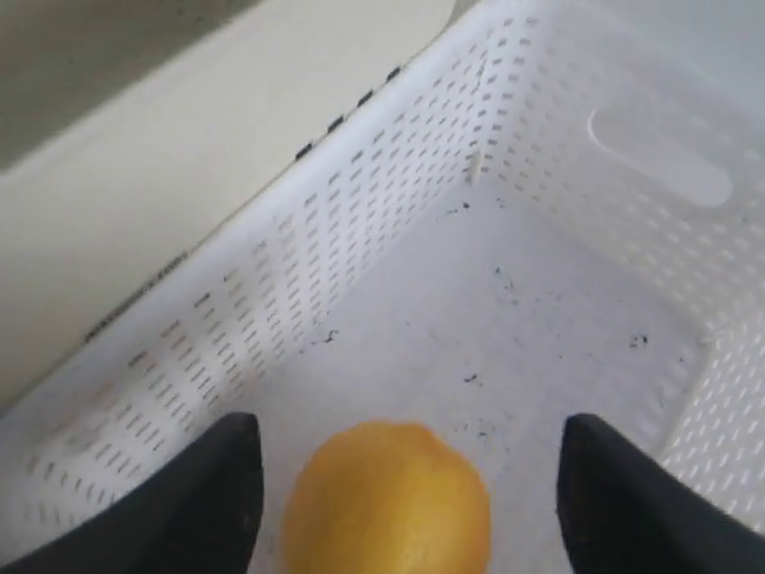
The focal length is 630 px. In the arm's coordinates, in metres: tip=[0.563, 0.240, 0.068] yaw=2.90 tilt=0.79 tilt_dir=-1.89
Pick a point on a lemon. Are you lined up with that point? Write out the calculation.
Lemon: pixel (386, 527)
Going straight down, the gripper lands at: (394, 490)
Error right in the picture ≈ -0.002 m
Error up in the picture ≈ -0.009 m
Picture right, in the arm's axes = (cos(yaw), sin(yaw)) = (cos(2.90), sin(2.90)) = (-0.971, 0.239)
Picture up, in the arm's axes = (-sin(yaw), cos(yaw)) = (-0.239, -0.971)
Move = error right × picture right + error up × picture up = -0.002 × (-0.971, 0.239) + (-0.009) × (-0.239, -0.971) = (0.004, 0.008) m
Goal = tip + move = (0.563, 0.240) + (0.004, 0.008) = (0.567, 0.248) m
Length of the move = √(0.004² + 0.008²) = 0.009 m
Lined up (within 0.02 m)? 0.009 < 0.02, so yes
